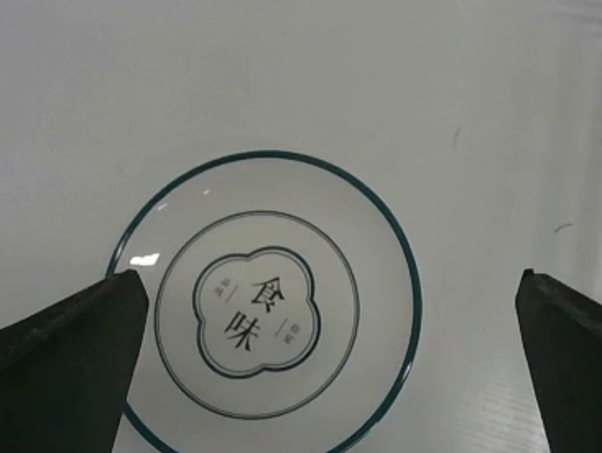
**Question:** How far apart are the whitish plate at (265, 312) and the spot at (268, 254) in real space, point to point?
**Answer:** Roughly 3.4cm.

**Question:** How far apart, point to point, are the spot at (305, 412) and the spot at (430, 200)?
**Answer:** Roughly 14.1cm.

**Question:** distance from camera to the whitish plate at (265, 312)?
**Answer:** Roughly 37.5cm.

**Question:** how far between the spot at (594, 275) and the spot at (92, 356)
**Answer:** Roughly 30.5cm.

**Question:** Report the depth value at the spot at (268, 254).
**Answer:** Roughly 38.4cm.

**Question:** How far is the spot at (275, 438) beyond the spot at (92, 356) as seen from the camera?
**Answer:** Roughly 23.1cm.

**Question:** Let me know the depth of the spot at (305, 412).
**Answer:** Roughly 35.6cm.

